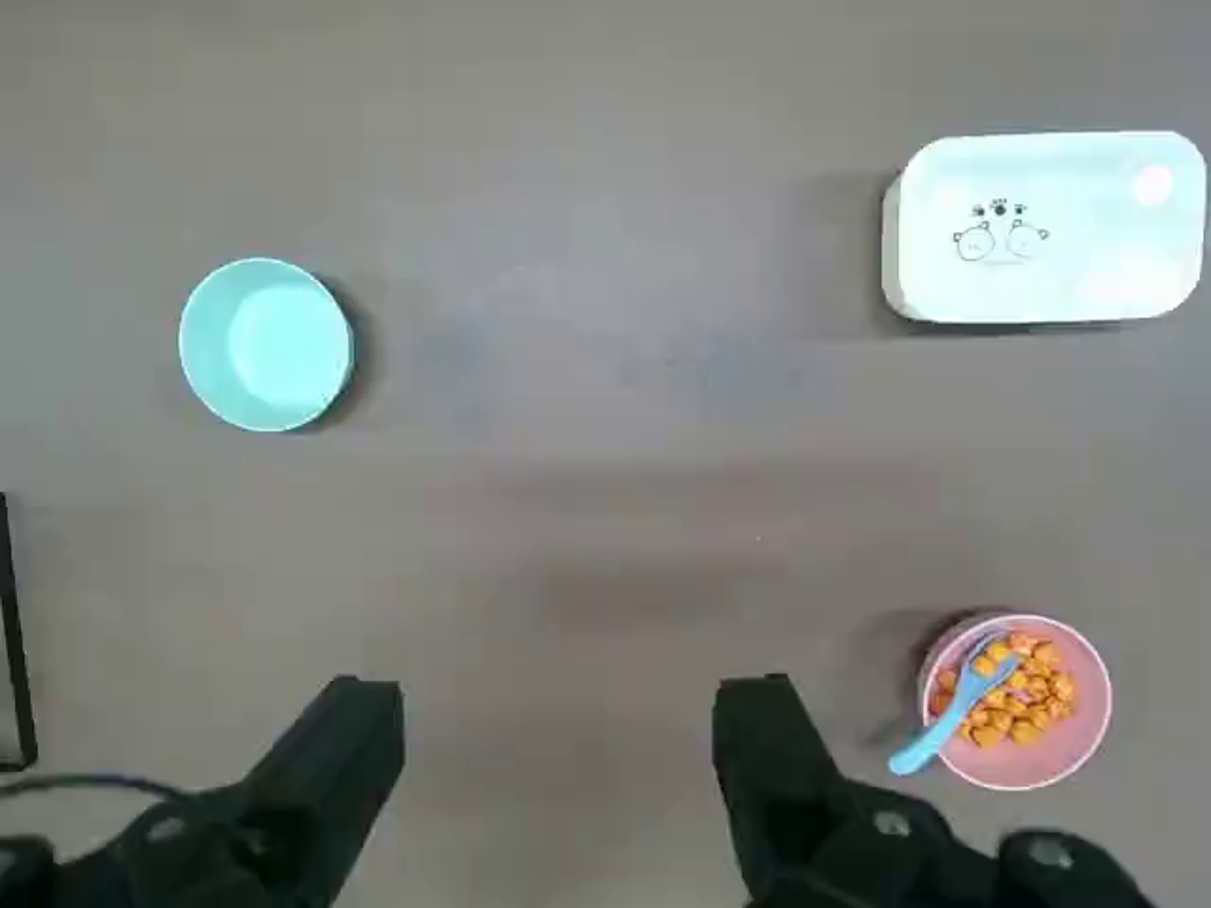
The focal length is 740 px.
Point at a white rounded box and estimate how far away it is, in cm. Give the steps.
Location: (1047, 227)
Opposite edges: (1041, 133), (1045, 324)
Apparent size = √((1045 − 1041)² + (324 − 133)²) = 191 px
Real size ≈ 12.1 cm
Depth = focal length × real size ÷ apparent size = 740 × 12.1 ÷ 191 = 46.9 cm
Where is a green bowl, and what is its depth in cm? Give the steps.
Location: (267, 343)
Opposite edges: (178, 345), (354, 345)
Apparent size = 354 − 178 = 176 px
Real size ≈ 12.4 cm
Depth = focal length × real size ÷ apparent size = 740 × 12.4 ÷ 176 = 52.1 cm
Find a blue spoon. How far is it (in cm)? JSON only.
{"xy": [956, 712], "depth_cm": 53.7}
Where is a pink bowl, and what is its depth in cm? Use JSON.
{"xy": [1018, 765], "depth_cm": 54.8}
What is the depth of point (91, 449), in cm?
56.1
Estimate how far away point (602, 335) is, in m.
0.55
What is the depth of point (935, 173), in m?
0.47
